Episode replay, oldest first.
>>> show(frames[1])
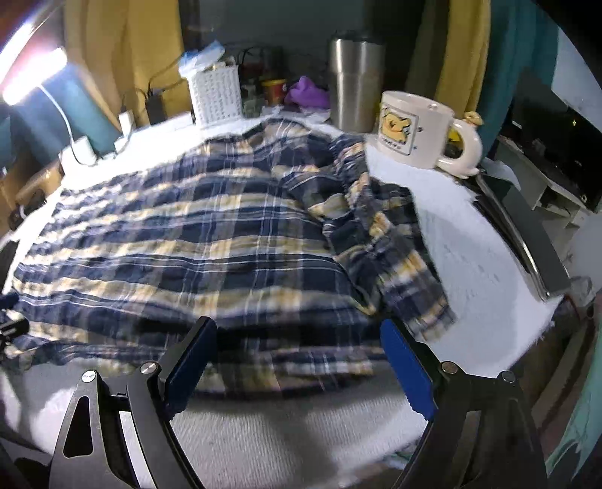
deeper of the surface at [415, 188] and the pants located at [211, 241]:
The surface at [415, 188]
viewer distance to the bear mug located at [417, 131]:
21cm
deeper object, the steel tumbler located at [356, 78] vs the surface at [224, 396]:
The steel tumbler located at [356, 78]
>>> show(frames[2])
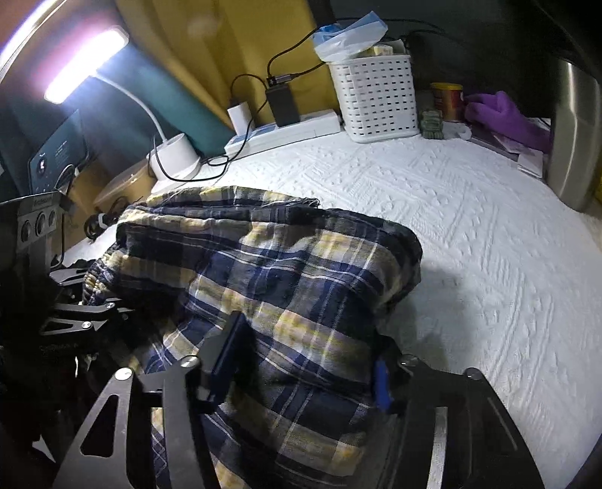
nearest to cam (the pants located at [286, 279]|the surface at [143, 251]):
The pants located at [286, 279]
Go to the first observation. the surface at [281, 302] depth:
12cm
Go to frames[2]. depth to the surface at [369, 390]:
8cm
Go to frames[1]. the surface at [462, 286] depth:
13cm
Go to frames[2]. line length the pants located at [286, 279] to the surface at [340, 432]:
7cm
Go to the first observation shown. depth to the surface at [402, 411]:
9cm
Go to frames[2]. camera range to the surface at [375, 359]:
8cm
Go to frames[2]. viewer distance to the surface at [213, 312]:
12cm
